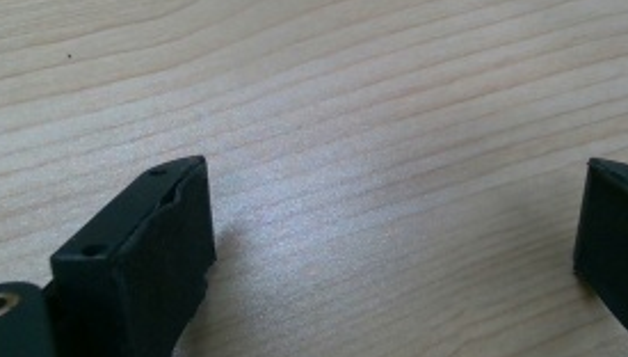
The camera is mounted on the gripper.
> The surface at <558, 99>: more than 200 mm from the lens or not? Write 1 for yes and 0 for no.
0
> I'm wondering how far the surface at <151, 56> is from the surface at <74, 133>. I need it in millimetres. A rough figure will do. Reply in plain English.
I get 28 mm.
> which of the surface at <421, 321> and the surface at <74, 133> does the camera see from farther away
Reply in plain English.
The surface at <74, 133> is farther.
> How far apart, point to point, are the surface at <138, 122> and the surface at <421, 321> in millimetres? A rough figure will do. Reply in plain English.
It's about 80 mm.
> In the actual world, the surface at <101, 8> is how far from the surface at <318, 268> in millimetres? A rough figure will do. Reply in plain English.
Close to 97 mm.
